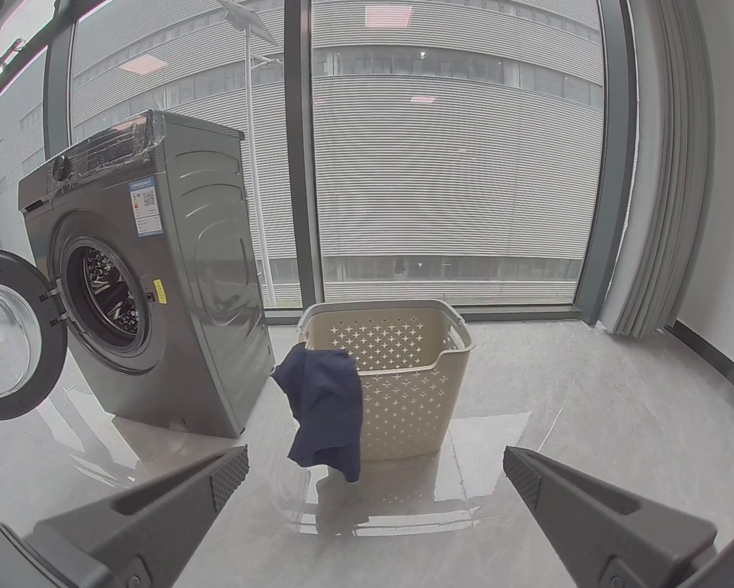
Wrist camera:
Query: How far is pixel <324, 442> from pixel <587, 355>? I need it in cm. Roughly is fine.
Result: It comes to 121 cm.
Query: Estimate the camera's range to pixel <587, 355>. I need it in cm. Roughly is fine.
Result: Somewhere near 101 cm.
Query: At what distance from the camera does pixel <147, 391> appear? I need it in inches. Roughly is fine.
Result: Around 25 in.
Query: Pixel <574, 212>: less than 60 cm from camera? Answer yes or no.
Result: no
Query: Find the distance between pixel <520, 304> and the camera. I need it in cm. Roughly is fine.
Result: Depth: 139 cm.
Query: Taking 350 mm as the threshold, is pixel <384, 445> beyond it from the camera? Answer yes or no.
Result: yes
